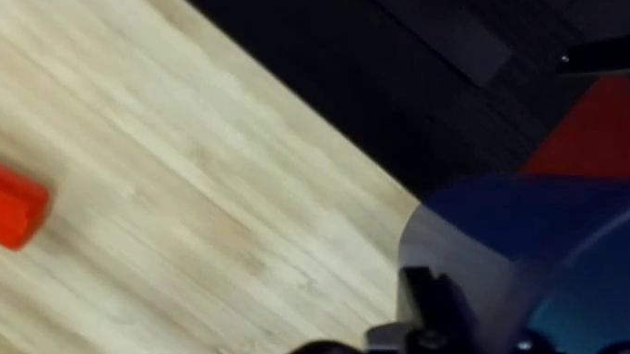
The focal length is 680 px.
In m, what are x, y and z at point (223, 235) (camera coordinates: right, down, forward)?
(-0.035, 0.023, 0.262)

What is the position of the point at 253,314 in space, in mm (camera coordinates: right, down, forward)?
(-25, 56, 268)

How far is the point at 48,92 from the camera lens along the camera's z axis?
24.7 cm

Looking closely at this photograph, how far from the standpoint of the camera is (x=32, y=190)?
24.0cm

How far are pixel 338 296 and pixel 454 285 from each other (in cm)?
11.9

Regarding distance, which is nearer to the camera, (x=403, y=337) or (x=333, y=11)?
(x=403, y=337)

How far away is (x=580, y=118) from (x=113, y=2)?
3.199 ft

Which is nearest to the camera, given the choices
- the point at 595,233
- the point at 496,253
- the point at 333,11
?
the point at 595,233

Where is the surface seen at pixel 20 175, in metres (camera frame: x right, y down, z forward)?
(-0.104, 0.000, 0.241)

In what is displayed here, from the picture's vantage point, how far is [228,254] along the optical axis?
263 mm

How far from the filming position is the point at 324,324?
0.272 metres

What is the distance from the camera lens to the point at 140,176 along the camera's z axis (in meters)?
0.255

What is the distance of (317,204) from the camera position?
0.263 metres

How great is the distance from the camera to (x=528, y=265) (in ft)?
0.425

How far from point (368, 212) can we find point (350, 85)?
80.4cm

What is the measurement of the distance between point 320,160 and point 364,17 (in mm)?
817

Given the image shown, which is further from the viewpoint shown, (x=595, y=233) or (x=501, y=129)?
(x=501, y=129)

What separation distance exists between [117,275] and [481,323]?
168 millimetres

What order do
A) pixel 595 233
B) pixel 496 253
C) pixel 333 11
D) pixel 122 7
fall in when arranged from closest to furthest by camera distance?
1. pixel 595 233
2. pixel 496 253
3. pixel 122 7
4. pixel 333 11

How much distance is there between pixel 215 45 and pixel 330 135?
0.175 ft

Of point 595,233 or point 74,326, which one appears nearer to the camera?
point 595,233

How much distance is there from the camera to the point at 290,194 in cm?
26.1

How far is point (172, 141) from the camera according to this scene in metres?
0.254
